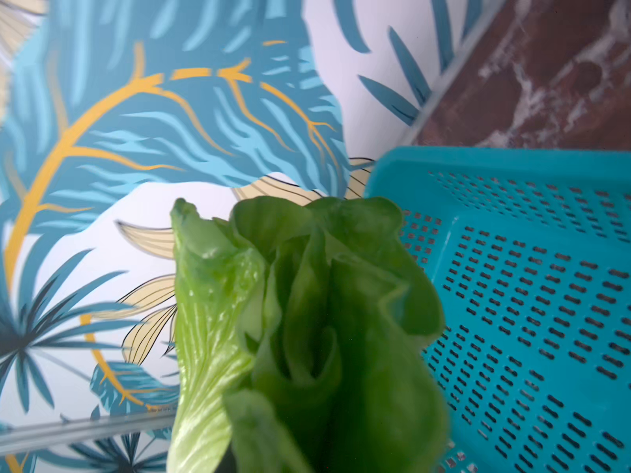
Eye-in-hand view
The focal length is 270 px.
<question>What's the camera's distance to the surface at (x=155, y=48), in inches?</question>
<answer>10.1</answer>
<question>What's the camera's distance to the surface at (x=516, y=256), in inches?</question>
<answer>10.2</answer>
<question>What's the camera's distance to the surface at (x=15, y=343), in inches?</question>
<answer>16.0</answer>
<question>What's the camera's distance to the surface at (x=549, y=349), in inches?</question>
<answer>9.0</answer>
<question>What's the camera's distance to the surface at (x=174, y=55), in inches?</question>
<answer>10.4</answer>
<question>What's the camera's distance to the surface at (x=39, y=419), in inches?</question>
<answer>21.4</answer>
